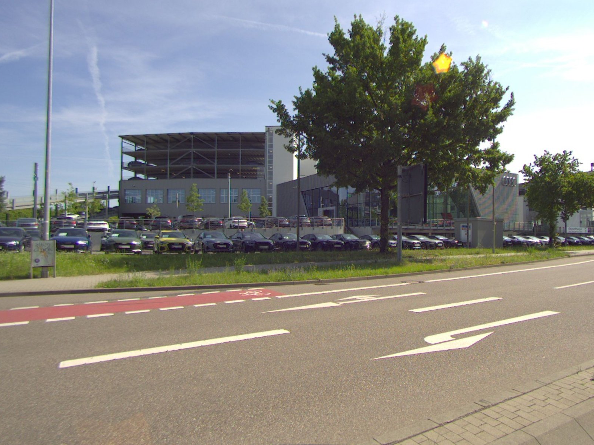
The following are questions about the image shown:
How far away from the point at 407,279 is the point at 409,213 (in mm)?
5965

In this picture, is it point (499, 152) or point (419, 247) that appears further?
point (419, 247)

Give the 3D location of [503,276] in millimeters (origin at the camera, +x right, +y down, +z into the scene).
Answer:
(7323, 1824, 12581)

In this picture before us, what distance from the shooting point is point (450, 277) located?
40.9 ft

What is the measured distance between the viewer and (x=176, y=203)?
72.7 meters

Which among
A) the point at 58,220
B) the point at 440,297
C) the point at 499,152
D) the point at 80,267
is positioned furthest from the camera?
the point at 58,220

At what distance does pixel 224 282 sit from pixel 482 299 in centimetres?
736

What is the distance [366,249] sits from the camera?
2367 cm

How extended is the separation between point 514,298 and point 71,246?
1909 centimetres

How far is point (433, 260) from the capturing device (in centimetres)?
1796

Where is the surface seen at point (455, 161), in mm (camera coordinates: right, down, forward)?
(9573, -3515, 21689)

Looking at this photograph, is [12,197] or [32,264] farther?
[12,197]

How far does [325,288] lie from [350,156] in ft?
44.1

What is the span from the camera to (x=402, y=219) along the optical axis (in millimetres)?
17555

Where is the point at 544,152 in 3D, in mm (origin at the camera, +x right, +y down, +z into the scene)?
(23748, -6422, 34014)

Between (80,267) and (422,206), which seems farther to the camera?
(422,206)

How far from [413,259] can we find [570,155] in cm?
2580

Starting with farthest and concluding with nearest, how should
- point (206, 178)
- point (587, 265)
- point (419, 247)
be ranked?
point (206, 178), point (419, 247), point (587, 265)

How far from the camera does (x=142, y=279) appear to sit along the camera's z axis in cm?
1182

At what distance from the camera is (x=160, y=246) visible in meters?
20.9

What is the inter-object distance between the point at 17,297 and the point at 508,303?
11561 mm

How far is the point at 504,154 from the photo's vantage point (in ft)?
71.6

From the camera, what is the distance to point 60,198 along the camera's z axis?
4242 centimetres
